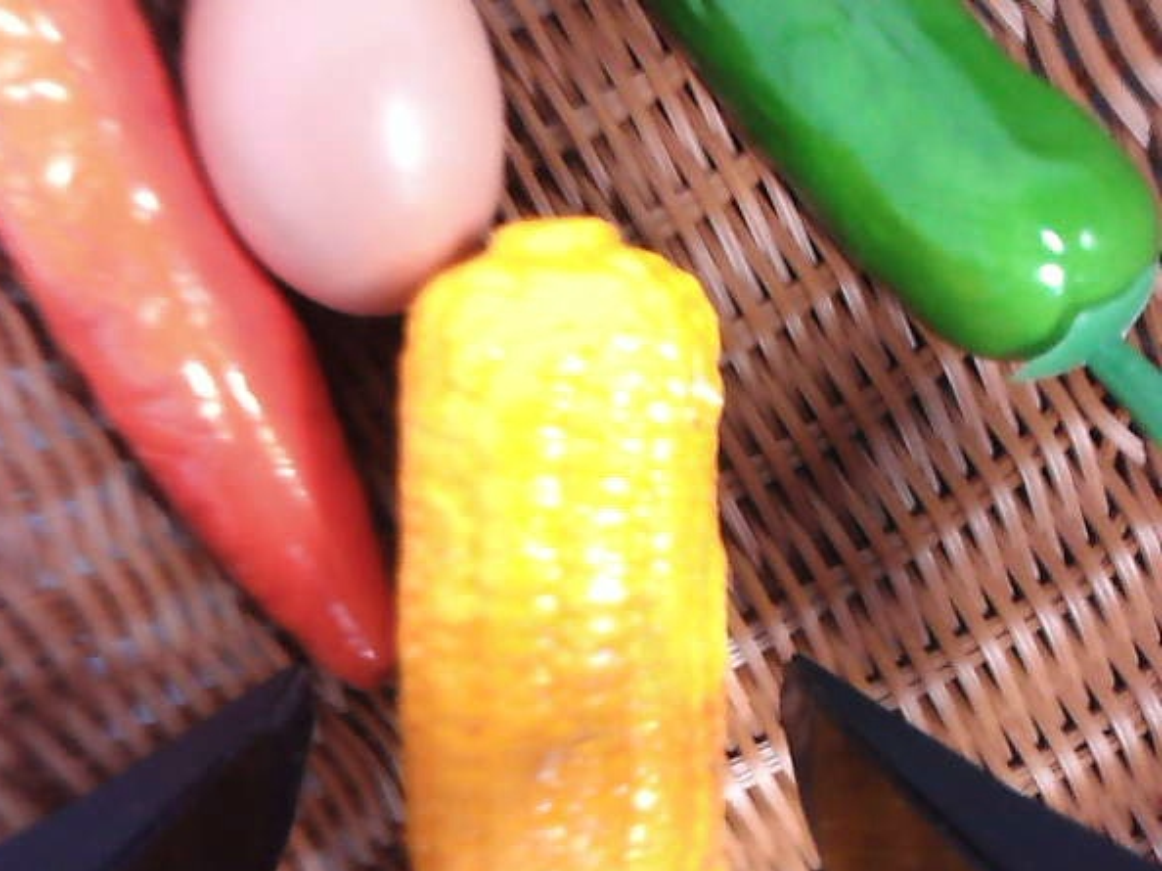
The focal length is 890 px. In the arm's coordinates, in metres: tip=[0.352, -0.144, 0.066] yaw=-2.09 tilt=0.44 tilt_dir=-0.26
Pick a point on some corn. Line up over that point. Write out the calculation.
Corn: pixel (564, 605)
Going straight down, the gripper lands at: (558, 684)
Offset right in the image: about 0.003 m
Offset up in the image: about 0.012 m
Image right, in the arm's axes = (cos(yaw), sin(yaw)) = (cos(-2.09), sin(-2.09)) = (-0.496, -0.868)
Image up, in the arm's axes = (-sin(yaw), cos(yaw)) = (0.868, -0.496)
Move = offset right * image right + offset up * image up = 0.003 * (-0.496, -0.868) + 0.012 * (0.868, -0.496) = (0.009, -0.009) m
New position = tip + move = (0.352, -0.144) + (0.009, -0.009) = (0.361, -0.153) m
Length of the move = sqrt(0.009^2 + (-0.009)^2) = 0.013 m
Already lined up (within 0.02 m)? 0.013 < 0.02, so yes
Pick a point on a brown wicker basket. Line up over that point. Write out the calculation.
Brown wicker basket: pixel (941, 527)
Going straight down, the gripper lands at: (558, 684)
Offset right in the image: about 0.062 m
Offset up in the image: about 0.021 m
Image right, in the arm's axes = (cos(yaw), sin(yaw)) = (cos(-2.09), sin(-2.09)) = (-0.496, -0.868)
Image up, in the arm's axes = (-sin(yaw), cos(yaw)) = (0.868, -0.496)
Move = offset right * image right + offset up * image up = 0.062 * (-0.496, -0.868) + 0.021 * (0.868, -0.496) = (-0.013, -0.064) m
New position = tip + move = (0.352, -0.144) + (-0.013, -0.064) = (0.339, -0.208) m
Length of the move = sqrt((-0.013)^2 + (-0.064)^2) = 0.065 m
Already lined up (within 0.02 m)? 0.065 >= 0.02, so no
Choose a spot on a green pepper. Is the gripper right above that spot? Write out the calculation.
Green pepper: pixel (969, 184)
Going straight down, the gripper lands at: (558, 684)
Offset right in the image: about 0.054 m
Offset up in the image: about 0.064 m
Image right, in the arm's axes = (cos(yaw), sin(yaw)) = (cos(-2.09), sin(-2.09)) = (-0.496, -0.868)
Image up, in the arm's axes = (-sin(yaw), cos(yaw)) = (0.868, -0.496)
Move = offset right * image right + offset up * image up = 0.054 * (-0.496, -0.868) + 0.064 * (0.868, -0.496) = (0.029, -0.079) m
New position = tip + move = (0.352, -0.144) + (0.029, -0.079) = (0.381, -0.223) m
Length of the move = sqrt(0.029^2 + (-0.079)^2) = 0.084 m
Lined up (within 0.02 m)? 0.084 >= 0.02, so no
